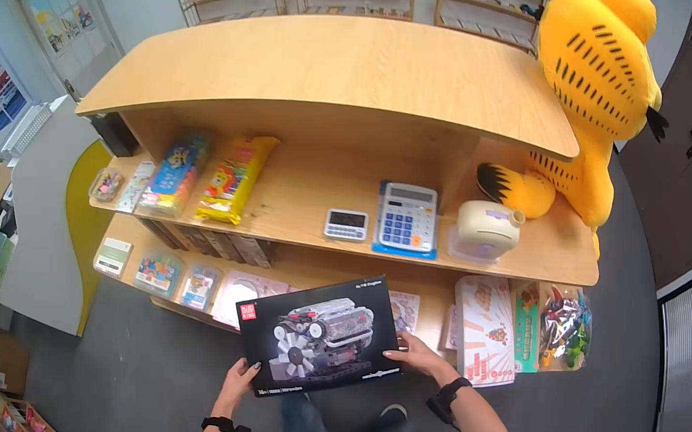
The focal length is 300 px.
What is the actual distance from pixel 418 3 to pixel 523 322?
2.326 m

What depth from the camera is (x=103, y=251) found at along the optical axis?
91.8 cm

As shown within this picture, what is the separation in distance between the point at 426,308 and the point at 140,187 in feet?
3.010

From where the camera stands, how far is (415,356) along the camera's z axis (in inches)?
20.74

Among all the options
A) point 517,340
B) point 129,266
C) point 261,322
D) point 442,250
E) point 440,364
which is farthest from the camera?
point 129,266

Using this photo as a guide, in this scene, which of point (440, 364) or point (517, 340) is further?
point (517, 340)

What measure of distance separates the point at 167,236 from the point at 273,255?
0.378 metres

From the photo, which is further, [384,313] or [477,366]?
[477,366]

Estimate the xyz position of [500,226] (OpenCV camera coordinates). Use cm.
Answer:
(29.6, 1.6, 51.8)

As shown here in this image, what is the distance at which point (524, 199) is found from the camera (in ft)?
2.013

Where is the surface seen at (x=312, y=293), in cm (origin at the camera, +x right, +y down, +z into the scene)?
(-6.6, 15.6, 58.3)

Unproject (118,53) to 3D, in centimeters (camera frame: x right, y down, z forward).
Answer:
(-223.8, -171.5, 202.2)

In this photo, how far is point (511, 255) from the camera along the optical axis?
2.069 feet

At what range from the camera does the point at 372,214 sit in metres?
0.676

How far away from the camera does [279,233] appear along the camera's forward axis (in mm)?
642

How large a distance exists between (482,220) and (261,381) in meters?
0.548

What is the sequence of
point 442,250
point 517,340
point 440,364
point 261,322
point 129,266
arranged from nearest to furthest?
point 440,364
point 261,322
point 442,250
point 517,340
point 129,266

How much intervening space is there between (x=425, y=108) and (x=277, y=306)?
0.457m

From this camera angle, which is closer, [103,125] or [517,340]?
[103,125]

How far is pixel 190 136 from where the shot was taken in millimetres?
778

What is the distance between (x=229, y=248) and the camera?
0.825m

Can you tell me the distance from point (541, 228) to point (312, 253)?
0.664 meters

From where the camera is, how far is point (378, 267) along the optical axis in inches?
34.61
